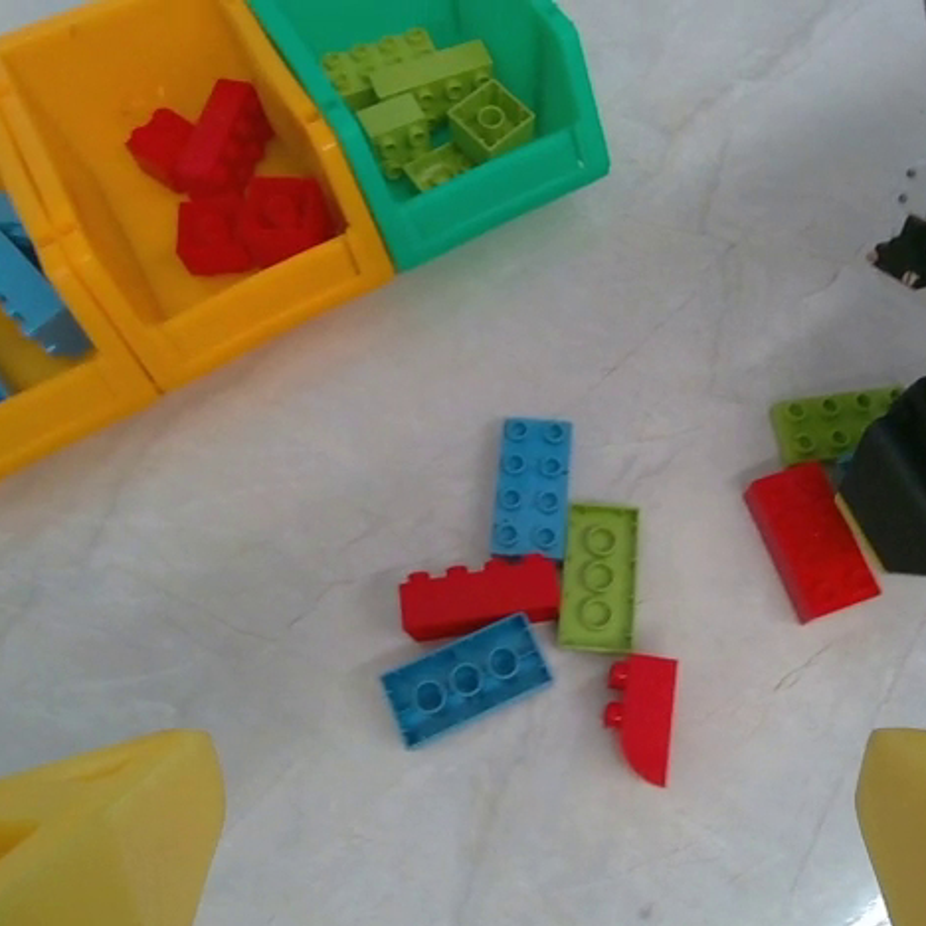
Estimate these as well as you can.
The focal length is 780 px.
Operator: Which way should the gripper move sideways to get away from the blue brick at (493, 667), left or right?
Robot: right
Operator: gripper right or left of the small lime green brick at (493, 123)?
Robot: right
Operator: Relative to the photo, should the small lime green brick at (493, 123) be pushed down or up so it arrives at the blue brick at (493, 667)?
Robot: down
